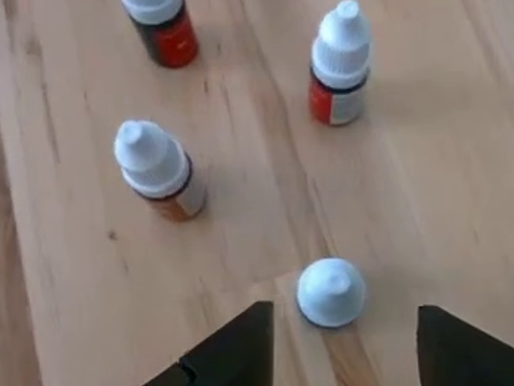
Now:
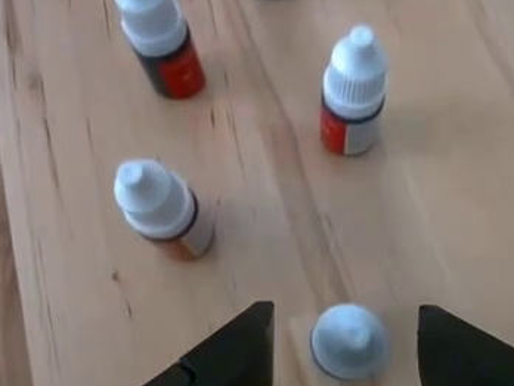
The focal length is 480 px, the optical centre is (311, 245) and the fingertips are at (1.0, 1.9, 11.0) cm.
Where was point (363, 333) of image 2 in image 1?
[345, 282]
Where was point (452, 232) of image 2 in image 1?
[431, 199]
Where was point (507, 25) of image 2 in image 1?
[489, 4]
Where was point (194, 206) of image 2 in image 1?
[188, 167]
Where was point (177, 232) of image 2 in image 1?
[173, 192]
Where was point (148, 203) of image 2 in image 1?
[146, 162]
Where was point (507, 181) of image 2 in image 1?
[484, 152]
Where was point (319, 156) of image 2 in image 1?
[307, 124]
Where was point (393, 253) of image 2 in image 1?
[375, 217]
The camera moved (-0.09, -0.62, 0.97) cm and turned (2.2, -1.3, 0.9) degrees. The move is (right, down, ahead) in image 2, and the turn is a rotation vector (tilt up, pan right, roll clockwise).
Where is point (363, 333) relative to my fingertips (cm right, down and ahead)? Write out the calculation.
Match in image 1: (345, 282)
Lens distortion: small
Corrected for the turn = (345, 282) rotated by (-2.2, 1.3, -0.9) degrees = (357, 300)
Shift in y = 300 − 333 = -33 px
Pixels from centre = 300 − 245 = 55 px
Depth = (focal length × move down − pixels from centre × move ahead) / shift = (480 × (-0.62) − 55 × 0.97) / (-33) = (-297.6 − 53.35) / (-33) = -350.95 / (-33) = 10.6 cm
Right of the camera = (x − centre x) × depth / focal length = (363 − 311) × 10.6 / 480 = 1.1 cm
Down from the camera = (y − centre y) × depth / focal length = (333 − 245) × 10.6 / 480 = 1.9 cm
From the fingertips = (right, down, depth) − fingertips = (1.1, 1.9, 10.6) − (1.0, 1.9, 11.0) = (0.1, 0.0, -0.4) cm
Would closing now pinch that exact spot? yes
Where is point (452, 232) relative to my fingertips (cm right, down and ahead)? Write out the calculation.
Match in image 1: (431, 199)
Lens distortion: small
Corrected for the turn = (431, 199) rotated by (-2.2, 1.3, -0.9) degrees = (442, 215)
Shift in y = 215 − 232 = -17 px
Pixels from centre = 215 − 245 = -30 px
Depth = (focal length × move down − pixels from centre × move ahead) / shift = (480 × (-0.62) − (-30) × 0.97) / (-17) = (-297.6 − (-29.1)) / (-17) = -268.5 / (-17) = 15.8 cm
Right of the camera = (x − centre x) × depth / focal length = (452 − 311) × 15.8 / 480 = 4.6 cm
Down from the camera = (y − centre y) × depth / focal length = (232 − 245) × 15.8 / 480 = -0.4 cm
From the fingertips = (right, down, depth) − fingertips = (4.6, -0.4, 15.8) − (1.0, 1.9, 11.0) = (3.6, -2.3, 4.8) cm
Would closing now pinch that exact spot? no
